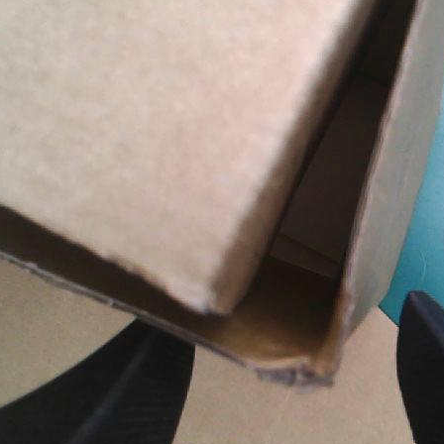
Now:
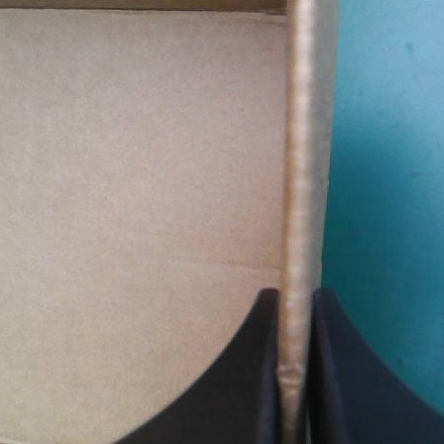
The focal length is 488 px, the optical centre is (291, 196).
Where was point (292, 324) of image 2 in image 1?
moved
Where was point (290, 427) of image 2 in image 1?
moved
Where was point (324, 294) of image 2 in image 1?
on the gripper
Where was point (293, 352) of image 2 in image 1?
moved
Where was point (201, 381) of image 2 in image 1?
on the gripper
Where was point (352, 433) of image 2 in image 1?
on the gripper
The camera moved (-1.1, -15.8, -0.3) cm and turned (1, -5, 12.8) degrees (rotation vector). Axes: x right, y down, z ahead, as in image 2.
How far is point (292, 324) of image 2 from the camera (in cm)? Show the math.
In image 1: it moved, so can't triangulate
Depth by eye ≈ 9.5 cm
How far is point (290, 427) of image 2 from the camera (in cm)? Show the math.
In image 1: it moved, so can't triangulate
Depth by eye ≈ 9.6 cm
